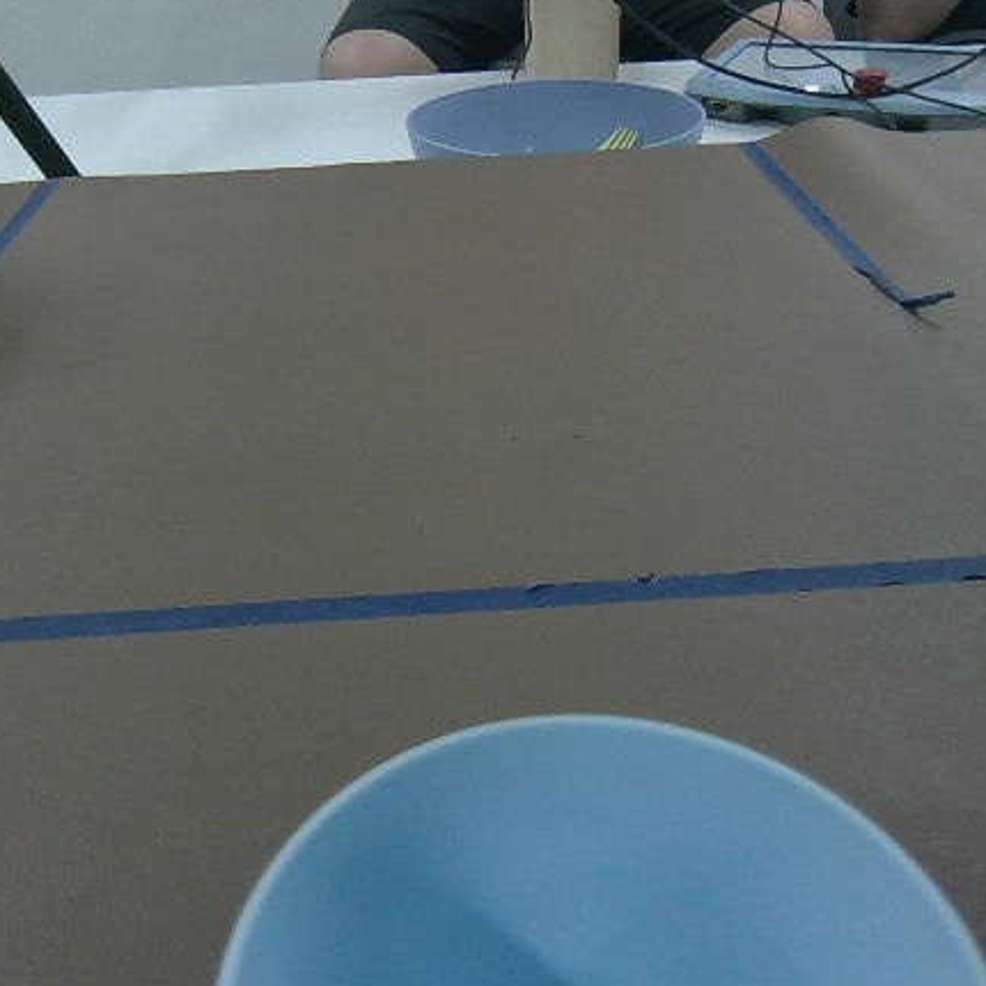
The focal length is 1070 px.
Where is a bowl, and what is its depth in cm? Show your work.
Pixel: (521, 115)
Edge pixels: (406, 123), (700, 108)
Span in pixels = sqrt((700 - 406)^2 + (123 - 108)^2) = 294 px
Actual span: about 19.8 cm
Distance from the camera = focal length * actual span / span in pixels = 1070 * 19.8 / 294 = 72.1 cm
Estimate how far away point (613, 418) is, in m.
0.368
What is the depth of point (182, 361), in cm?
41.7
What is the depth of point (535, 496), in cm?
33.1
